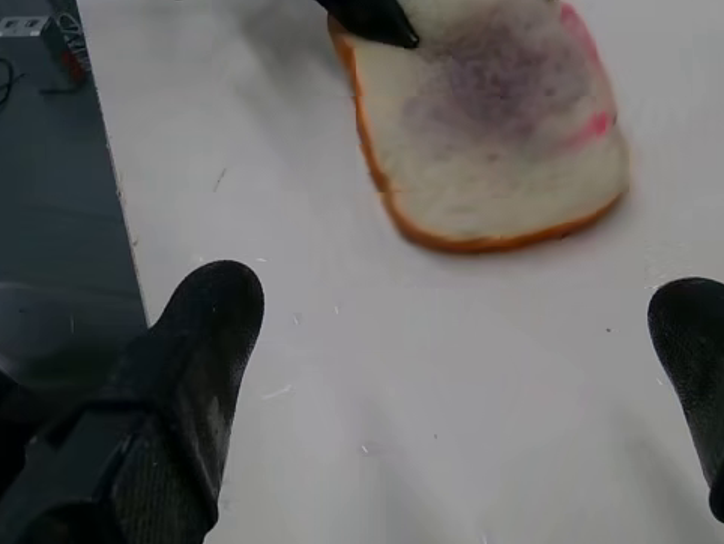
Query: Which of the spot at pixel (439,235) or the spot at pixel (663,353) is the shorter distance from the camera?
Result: spot at pixel (663,353)
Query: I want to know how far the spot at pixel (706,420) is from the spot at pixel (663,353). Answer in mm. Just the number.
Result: 16
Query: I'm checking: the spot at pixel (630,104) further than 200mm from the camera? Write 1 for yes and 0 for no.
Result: 1
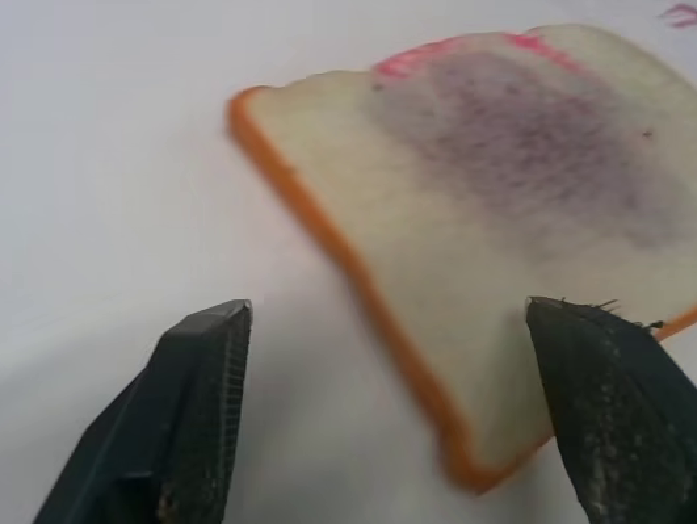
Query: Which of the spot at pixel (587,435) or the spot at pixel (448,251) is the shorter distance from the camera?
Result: spot at pixel (587,435)
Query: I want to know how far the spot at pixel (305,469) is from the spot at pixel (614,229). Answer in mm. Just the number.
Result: 92
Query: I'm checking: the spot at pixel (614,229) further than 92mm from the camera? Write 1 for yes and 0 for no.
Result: 1
